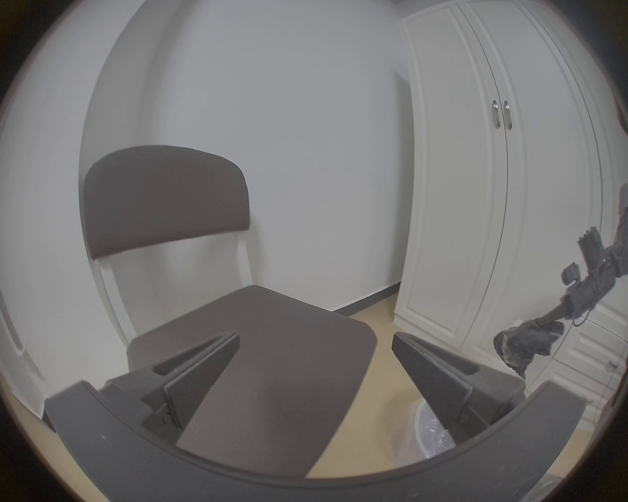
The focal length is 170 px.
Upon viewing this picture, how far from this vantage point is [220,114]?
0.415 metres

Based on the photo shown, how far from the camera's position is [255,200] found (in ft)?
1.847

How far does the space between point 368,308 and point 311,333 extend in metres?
0.896

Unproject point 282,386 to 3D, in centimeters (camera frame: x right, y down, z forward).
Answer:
(-4.2, 18.0, 18.8)

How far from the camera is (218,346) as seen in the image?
0.073 m

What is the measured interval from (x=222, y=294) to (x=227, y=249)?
0.173 metres

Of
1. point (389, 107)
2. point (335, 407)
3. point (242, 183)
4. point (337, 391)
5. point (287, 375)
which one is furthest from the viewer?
point (389, 107)

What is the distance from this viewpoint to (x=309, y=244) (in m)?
0.725

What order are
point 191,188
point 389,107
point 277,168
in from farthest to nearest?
1. point 389,107
2. point 277,168
3. point 191,188

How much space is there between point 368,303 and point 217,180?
1062mm

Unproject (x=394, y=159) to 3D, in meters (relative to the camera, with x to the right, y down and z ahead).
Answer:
(0.479, -0.546, 0.863)

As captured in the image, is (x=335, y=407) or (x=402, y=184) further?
(x=402, y=184)

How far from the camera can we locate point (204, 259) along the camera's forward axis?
0.518 metres

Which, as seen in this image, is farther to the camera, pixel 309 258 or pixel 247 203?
pixel 309 258

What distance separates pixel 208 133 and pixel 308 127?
0.374 meters

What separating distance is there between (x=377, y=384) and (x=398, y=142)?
126.4 centimetres

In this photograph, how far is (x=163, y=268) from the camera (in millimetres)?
446

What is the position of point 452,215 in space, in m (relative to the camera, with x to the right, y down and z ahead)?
(0.558, -0.148, 0.549)

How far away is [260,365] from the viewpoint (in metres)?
0.217

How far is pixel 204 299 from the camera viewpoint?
54.3 cm

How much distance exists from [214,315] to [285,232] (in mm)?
408

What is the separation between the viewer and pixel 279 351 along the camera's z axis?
24.8 cm

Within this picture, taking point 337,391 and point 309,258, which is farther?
point 309,258
